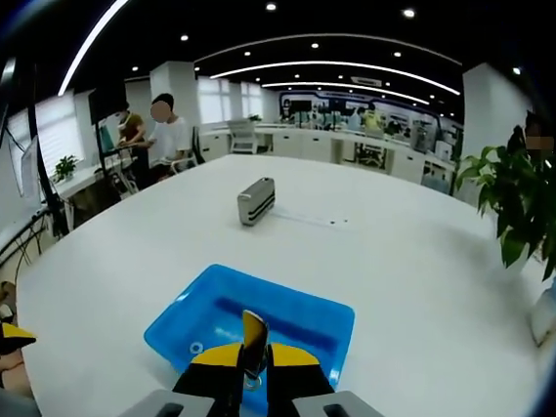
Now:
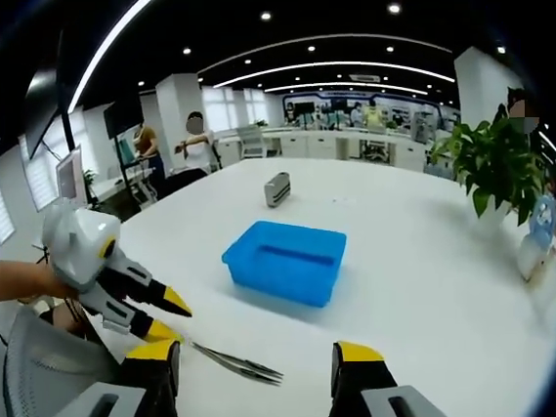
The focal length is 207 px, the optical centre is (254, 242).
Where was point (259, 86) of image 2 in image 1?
[257, 80]
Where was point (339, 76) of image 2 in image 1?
[340, 77]
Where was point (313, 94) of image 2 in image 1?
[311, 93]
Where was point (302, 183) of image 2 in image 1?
[290, 191]
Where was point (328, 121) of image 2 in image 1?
[324, 121]
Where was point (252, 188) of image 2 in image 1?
[227, 196]
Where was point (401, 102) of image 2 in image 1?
[400, 109]
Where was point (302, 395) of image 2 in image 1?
out of view
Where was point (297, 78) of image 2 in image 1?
[297, 75]
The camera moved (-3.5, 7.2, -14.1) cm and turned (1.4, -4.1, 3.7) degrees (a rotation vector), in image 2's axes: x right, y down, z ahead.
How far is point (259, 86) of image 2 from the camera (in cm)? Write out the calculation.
In image 1: (257, 80)
Lens distortion: too large to triangulate
Depth ≈ 479.8 cm
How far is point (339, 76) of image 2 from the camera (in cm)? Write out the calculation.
In image 1: (340, 77)
Lens distortion: too large to triangulate
Depth ≈ 356.5 cm
